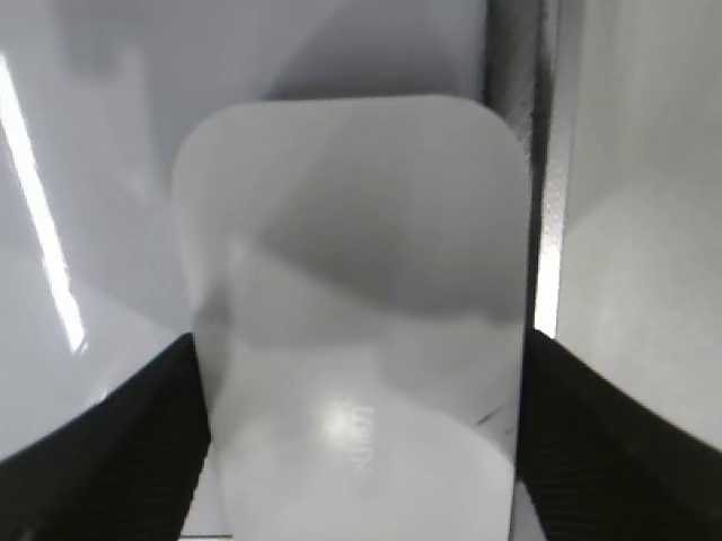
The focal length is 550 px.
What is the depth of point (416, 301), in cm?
10.2
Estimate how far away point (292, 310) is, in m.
0.103
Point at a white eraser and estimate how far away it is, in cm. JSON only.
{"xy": [355, 327], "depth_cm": 10.3}
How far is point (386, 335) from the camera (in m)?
0.104
